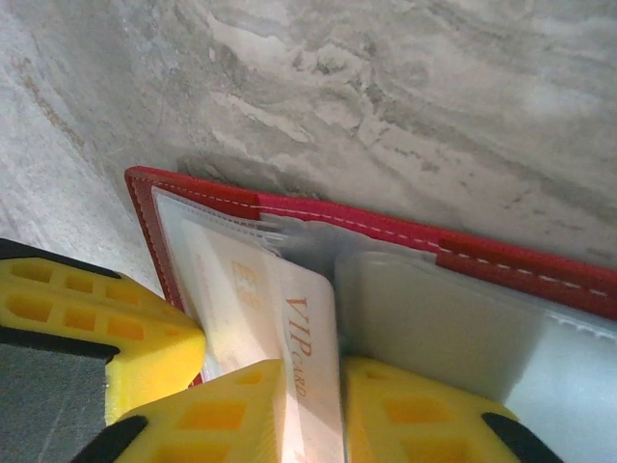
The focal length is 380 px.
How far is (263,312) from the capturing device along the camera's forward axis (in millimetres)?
94

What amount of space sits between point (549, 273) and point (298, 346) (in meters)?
0.054

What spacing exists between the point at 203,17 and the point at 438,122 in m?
0.063

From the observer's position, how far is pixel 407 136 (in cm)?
6.6

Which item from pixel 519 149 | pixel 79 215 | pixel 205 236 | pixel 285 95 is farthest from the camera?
pixel 79 215

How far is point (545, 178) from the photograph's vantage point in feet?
0.180

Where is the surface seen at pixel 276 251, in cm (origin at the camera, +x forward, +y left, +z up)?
(8.7, 0.8, -0.4)

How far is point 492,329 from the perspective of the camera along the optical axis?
64 millimetres

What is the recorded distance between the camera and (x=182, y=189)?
0.107m

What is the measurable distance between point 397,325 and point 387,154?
3.4 centimetres

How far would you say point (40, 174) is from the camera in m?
0.213

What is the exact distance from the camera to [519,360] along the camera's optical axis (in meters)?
0.063

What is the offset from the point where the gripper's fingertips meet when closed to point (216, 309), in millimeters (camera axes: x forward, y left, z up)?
(20, 29, 12)

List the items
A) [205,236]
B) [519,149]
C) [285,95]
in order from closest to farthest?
1. [519,149]
2. [285,95]
3. [205,236]

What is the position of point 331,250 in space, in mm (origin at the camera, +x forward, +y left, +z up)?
(82, -5, -4)

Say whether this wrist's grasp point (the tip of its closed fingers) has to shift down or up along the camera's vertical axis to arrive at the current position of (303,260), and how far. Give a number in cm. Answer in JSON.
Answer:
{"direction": "up", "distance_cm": 2.9}

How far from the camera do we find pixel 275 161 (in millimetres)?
89

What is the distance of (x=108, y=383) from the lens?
9.3cm

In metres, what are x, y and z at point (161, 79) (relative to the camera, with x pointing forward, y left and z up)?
(0.108, 0.043, 0.044)

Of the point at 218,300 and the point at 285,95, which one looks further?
the point at 218,300

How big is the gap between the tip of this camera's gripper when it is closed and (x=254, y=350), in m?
0.020

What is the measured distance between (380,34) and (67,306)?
0.101 m

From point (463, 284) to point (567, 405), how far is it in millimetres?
25

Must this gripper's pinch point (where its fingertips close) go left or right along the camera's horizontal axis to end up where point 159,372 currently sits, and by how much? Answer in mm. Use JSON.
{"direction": "left", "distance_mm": 44}

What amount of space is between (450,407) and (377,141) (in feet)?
0.162

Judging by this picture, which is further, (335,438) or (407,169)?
(335,438)

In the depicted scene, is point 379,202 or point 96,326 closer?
point 379,202
